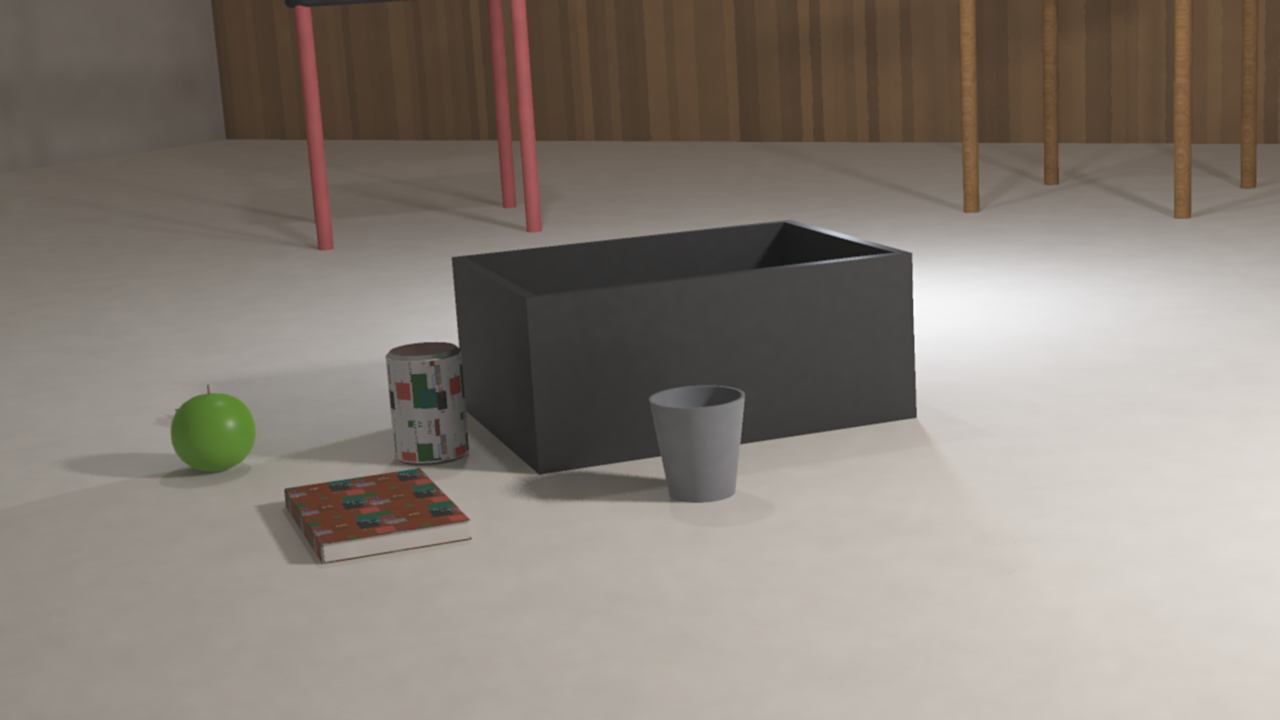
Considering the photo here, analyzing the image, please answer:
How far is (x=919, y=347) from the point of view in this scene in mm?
2158

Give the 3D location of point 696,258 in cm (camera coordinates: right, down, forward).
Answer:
(6.4, -11.4, 203.3)

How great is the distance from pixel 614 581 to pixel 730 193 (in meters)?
2.36

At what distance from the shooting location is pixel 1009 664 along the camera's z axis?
3.910 ft

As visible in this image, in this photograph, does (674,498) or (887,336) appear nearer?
(674,498)

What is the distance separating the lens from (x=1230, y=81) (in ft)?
13.12

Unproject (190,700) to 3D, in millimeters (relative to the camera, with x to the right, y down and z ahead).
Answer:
(-303, 229, 1215)

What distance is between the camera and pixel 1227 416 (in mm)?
1768

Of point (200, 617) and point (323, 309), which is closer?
point (200, 617)

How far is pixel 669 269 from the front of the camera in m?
2.02

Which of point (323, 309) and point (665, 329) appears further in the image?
point (323, 309)

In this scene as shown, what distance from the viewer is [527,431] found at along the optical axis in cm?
173.2

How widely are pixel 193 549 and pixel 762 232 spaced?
79.1cm

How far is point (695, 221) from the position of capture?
3327mm

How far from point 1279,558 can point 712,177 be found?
8.882ft

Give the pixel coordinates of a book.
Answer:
(375, 515)

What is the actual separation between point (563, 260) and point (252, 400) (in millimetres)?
413

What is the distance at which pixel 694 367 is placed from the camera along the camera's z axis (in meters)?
1.74
